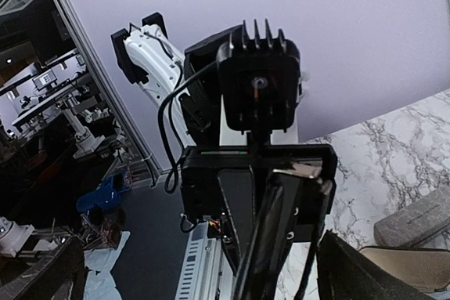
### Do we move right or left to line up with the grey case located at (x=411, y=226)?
That's right.

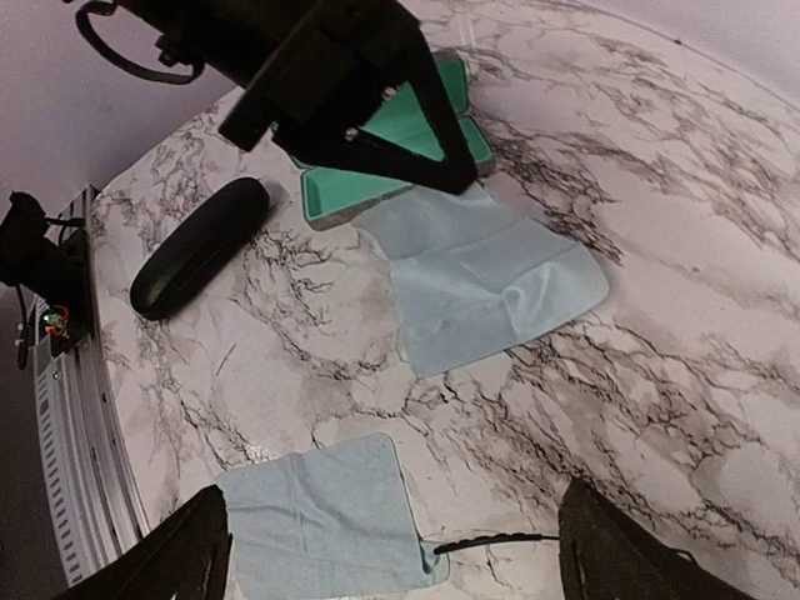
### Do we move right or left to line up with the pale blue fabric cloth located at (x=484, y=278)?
That's right.

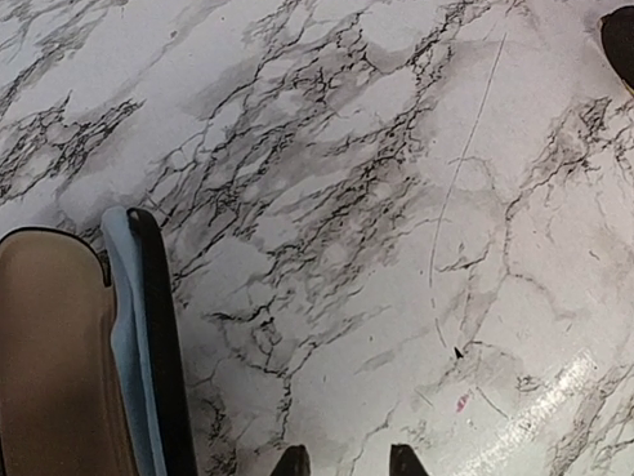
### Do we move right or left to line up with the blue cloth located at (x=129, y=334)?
That's left.

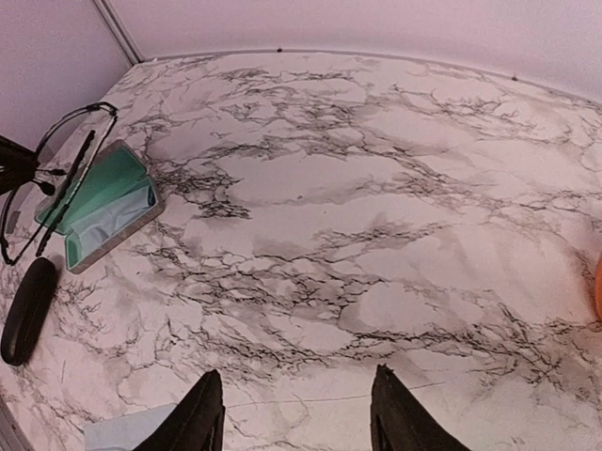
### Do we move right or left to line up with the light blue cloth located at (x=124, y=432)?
That's left.

